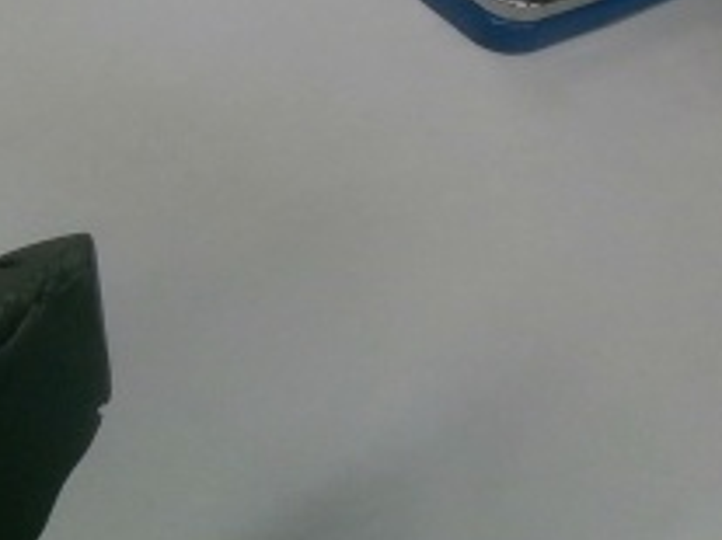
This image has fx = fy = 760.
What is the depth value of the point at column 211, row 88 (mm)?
The point at column 211, row 88 sits about 229 mm away.
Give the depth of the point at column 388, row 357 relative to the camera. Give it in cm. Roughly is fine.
About 17 cm from the camera.
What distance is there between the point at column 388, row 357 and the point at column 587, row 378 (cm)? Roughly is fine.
Close to 5 cm.
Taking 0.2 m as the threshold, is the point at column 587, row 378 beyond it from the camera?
no
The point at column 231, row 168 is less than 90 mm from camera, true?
no
